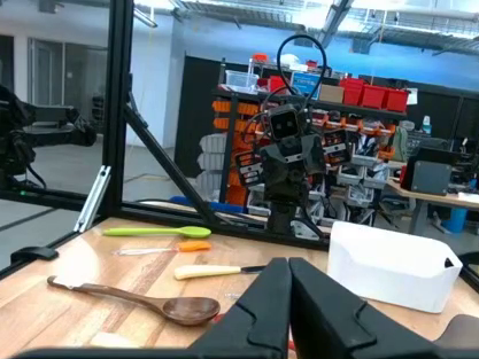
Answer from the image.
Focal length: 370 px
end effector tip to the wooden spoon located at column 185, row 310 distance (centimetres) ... 36.5
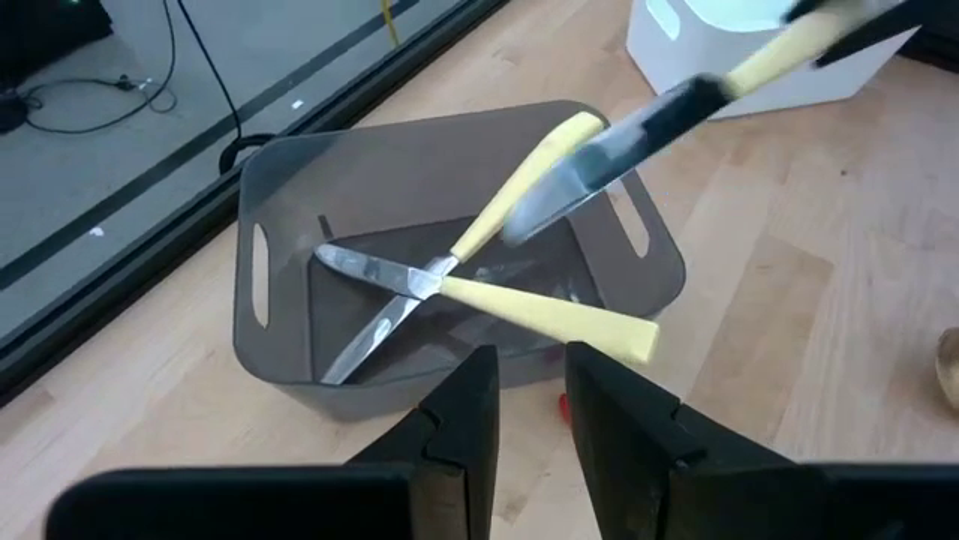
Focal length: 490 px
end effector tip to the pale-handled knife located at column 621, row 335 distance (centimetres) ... 10.3
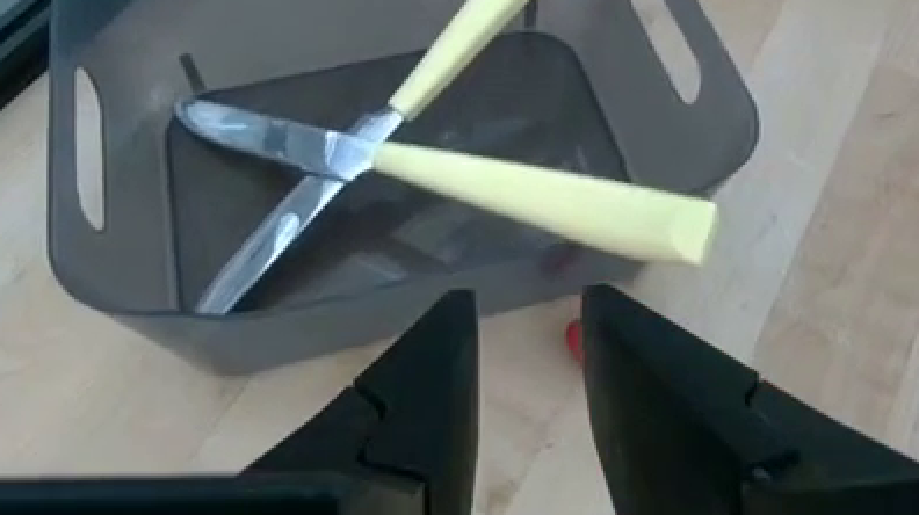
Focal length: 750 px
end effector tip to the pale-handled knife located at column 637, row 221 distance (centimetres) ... 10.1
